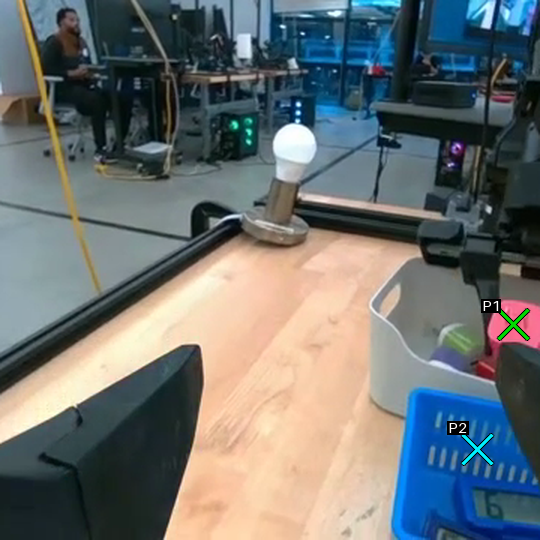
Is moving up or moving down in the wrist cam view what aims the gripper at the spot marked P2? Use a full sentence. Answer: In the wrist camera frame, the gripper points at the spot marked P2 by going down.
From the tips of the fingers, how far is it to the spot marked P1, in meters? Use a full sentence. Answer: The spot marked P1 is located 0.27 meters from the end effector's fingertips.
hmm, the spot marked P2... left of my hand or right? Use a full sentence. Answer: The side of the gripper that the spot marked P2 is on is the right.
